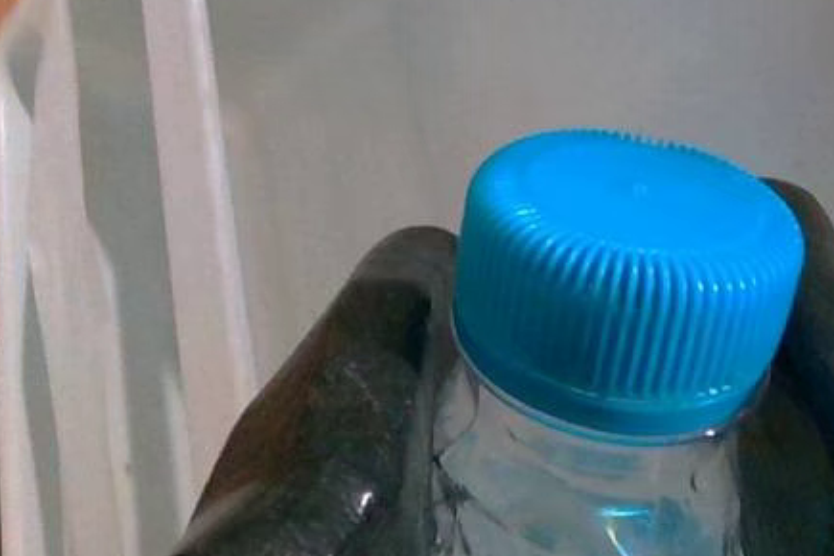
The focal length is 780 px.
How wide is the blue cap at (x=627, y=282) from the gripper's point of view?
1.1 in

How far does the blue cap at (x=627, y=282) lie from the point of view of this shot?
2.3 in

